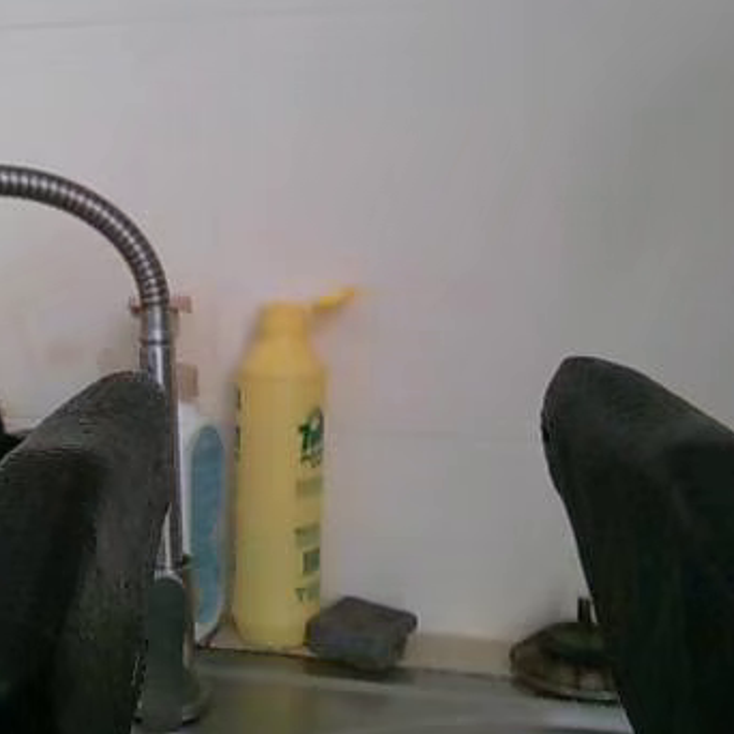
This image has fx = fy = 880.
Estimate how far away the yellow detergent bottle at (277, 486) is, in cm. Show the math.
Actual size ≈ 19.4 cm
Endpoints: (260, 649), (297, 301)
Size in pixels = √((297 − 260)² + (649 − 301)²) = 350 px
Distance = focal length × actual size / size in pixels = 880 × 19.4 / 350 = 48.8 cm
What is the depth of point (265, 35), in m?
0.518
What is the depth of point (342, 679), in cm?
46.5
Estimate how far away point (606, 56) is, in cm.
48.1
